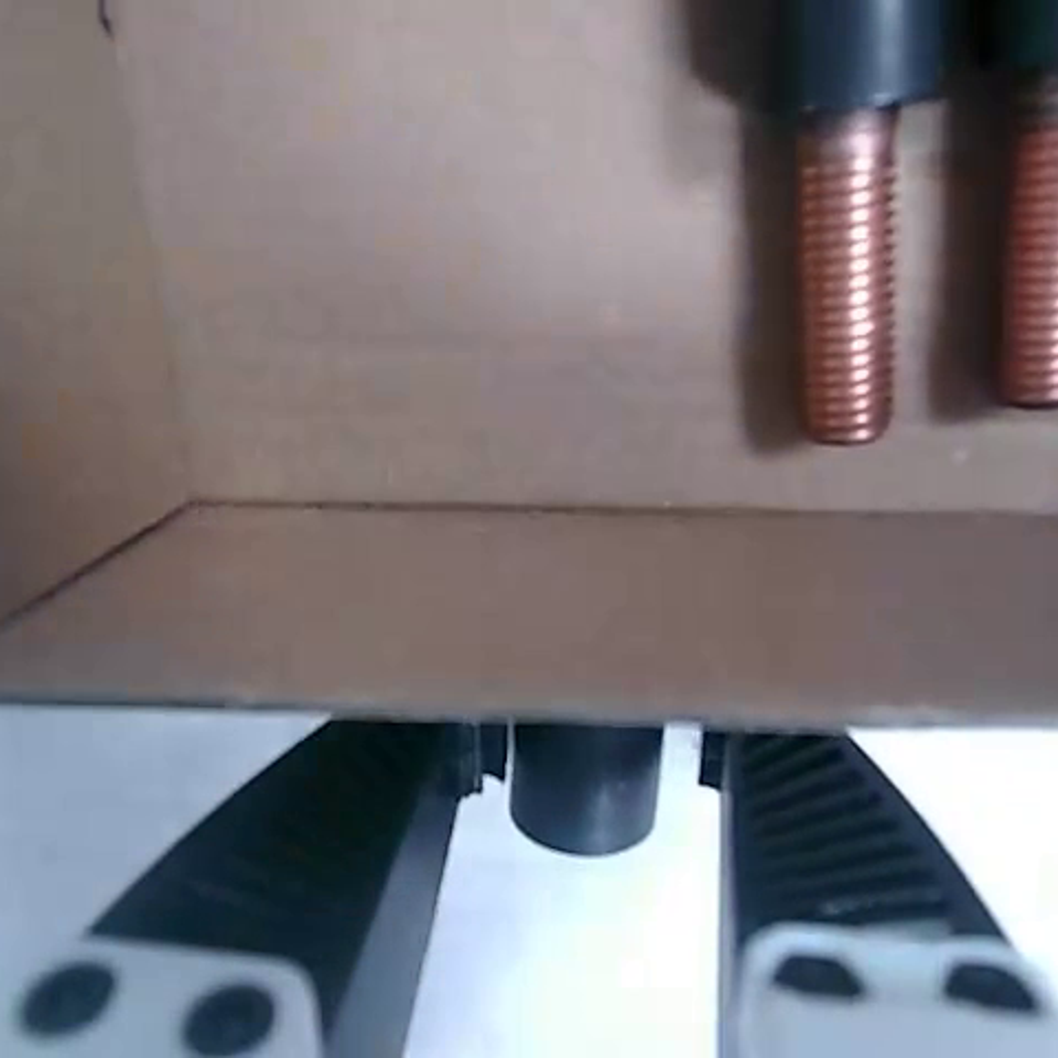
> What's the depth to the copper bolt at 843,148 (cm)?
Roughly 9.5 cm
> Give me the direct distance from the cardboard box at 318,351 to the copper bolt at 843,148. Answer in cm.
Roughly 6.0 cm
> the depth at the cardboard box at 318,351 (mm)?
Roughly 116 mm
